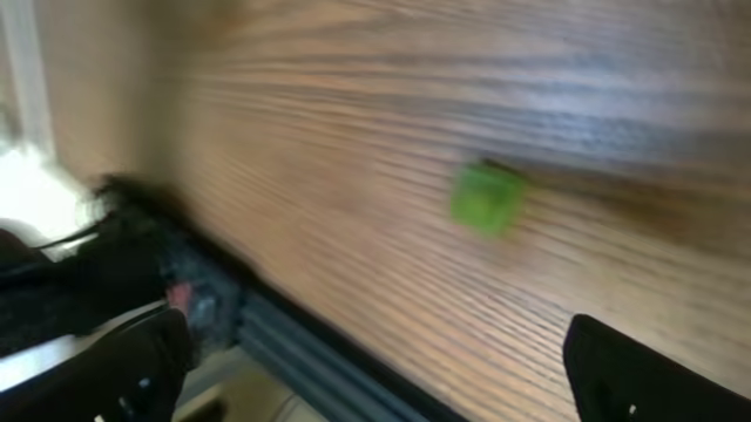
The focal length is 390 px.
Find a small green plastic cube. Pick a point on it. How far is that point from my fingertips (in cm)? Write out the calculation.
Where the fingertips would meet: pixel (374, 332), depth ≈ 9.9 cm
Small green plastic cube: pixel (488, 191), depth ≈ 18.7 cm
Ahead = object depth - fingertip depth = 18.7 - 9.9 = 8.8 cm
Right of the fingertips ≈ 5.6 cm
Down from the fingertips ≈ -4.2 cm
Distance = √(ahead² + right² + down²) = √(8.8² + 5.6² + (-4.2)²) = 11.2 cm
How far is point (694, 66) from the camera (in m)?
0.144
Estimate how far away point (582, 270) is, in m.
0.178
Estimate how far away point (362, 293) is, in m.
0.257
